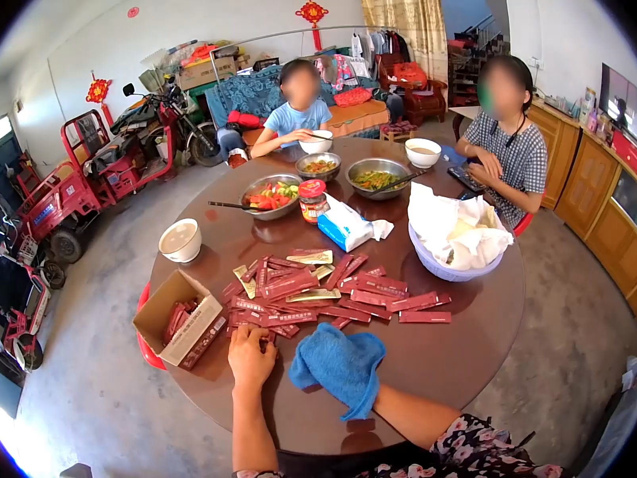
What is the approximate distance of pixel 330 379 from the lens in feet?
1.101

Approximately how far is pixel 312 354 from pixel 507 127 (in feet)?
3.389

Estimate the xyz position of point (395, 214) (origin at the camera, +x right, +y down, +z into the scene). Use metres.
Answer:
(0.237, -0.076, 0.724)

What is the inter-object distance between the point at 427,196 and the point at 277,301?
0.403m

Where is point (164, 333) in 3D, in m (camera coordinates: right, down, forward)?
(-0.362, 0.221, 0.459)

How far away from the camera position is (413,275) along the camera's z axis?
60.8cm

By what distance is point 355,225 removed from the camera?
578 millimetres

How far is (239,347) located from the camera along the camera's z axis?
1.262 feet

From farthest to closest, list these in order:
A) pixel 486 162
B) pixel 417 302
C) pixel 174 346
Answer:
pixel 486 162 → pixel 417 302 → pixel 174 346

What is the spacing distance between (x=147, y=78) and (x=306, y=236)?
11.848 feet

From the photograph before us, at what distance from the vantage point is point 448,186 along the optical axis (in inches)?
28.54

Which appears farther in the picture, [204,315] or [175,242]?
[175,242]

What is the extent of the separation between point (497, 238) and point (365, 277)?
312mm

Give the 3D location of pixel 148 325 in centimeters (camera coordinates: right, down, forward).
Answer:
(-38.5, 19.4, 42.5)

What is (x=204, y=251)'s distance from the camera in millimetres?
711

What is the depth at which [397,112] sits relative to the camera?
2.268 metres

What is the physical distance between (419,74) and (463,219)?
3433 millimetres

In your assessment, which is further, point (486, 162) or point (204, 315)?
point (486, 162)

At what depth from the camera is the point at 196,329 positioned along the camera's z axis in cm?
42.2

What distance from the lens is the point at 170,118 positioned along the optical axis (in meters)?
2.022

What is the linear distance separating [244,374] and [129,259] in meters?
2.328

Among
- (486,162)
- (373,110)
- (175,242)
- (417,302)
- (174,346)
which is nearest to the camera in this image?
(174,346)
